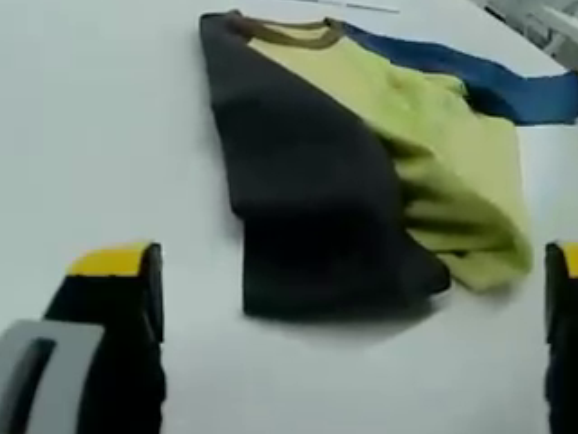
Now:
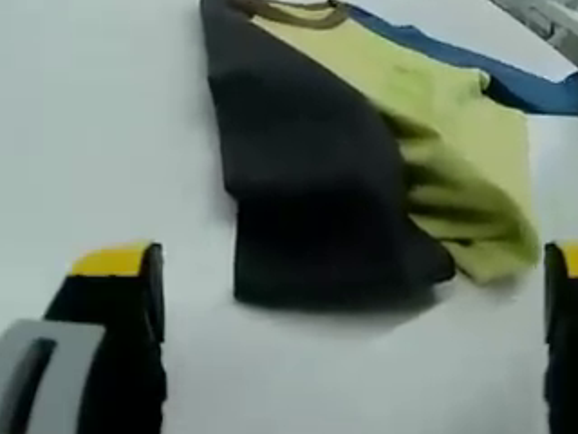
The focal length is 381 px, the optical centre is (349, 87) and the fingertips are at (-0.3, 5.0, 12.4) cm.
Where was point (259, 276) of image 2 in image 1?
[266, 292]
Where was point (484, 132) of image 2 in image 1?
[476, 147]
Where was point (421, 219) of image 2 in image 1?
[418, 233]
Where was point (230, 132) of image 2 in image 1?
[234, 157]
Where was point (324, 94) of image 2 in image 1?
[321, 116]
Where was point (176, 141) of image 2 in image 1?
[179, 161]
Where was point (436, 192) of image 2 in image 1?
[431, 207]
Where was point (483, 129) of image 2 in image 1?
[475, 143]
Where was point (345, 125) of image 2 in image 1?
[343, 147]
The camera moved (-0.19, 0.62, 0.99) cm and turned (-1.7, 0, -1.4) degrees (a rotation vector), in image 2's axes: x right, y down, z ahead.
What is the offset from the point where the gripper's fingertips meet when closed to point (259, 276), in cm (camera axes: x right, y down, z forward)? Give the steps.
Same point in image 1: (266, 292)
Lens distortion: too large to triangulate
Depth by eye ≈ 14.4 cm
Right of the camera ≈ -3.8 cm
Down from the camera ≈ 8.0 cm
Offset = (right, down, depth) - fingertips = (-3.8, 8.0, 14.4) - (-0.3, 5.0, 12.4) = (-3.5, 3.0, 2.0) cm
Is that point where the fingertips would close? no
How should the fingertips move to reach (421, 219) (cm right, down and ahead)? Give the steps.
Same point in image 1: (418, 233)
Lens distortion: small
Corrected for the turn = (418, 233) rotated by (1.7, 0, 1.4) degrees = (414, 222)
Shift in x = 414 - 421 = -7 px, too small to triangulate
Depth by eye ≈ 20.1 cm
Right of the camera ≈ 4.0 cm
Down from the camera ≈ 7.4 cm
Offset = (right, down, depth) - fingertips = (4.0, 7.4, 20.1) - (-0.3, 5.0, 12.4) = (4.3, 2.4, 7.7) cm
Is that point where the fingertips would close? no
